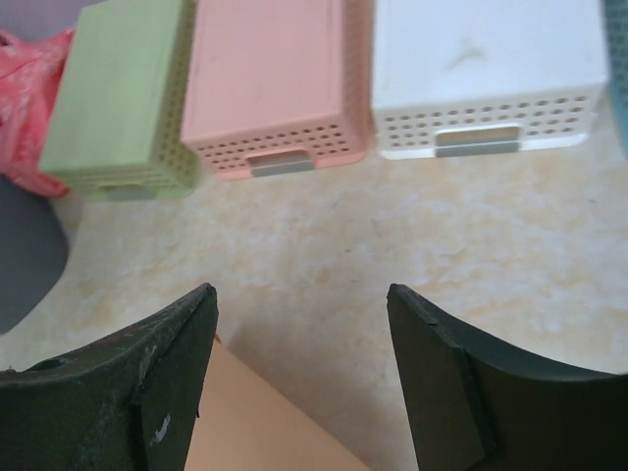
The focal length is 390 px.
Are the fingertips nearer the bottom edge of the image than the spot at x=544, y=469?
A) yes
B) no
B

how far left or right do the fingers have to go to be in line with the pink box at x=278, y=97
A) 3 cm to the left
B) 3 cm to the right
A

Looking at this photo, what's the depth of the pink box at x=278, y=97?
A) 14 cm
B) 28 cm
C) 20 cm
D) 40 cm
D

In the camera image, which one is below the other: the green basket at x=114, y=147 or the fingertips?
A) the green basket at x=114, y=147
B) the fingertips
B

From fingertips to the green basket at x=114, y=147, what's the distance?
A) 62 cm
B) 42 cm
B

